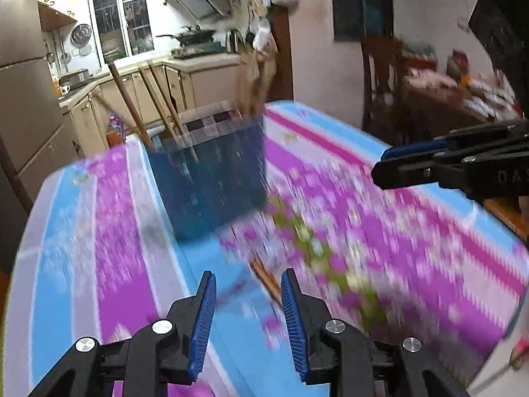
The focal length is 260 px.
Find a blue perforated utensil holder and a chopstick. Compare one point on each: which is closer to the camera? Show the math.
Blue perforated utensil holder: at (211, 189), depth: about 30.6 cm
Chopstick: at (145, 138), depth: about 25.9 cm
Comparison: 25.9 < 30.6
Answer: chopstick
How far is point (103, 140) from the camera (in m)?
2.193
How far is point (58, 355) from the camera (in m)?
0.211
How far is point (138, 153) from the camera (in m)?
0.591
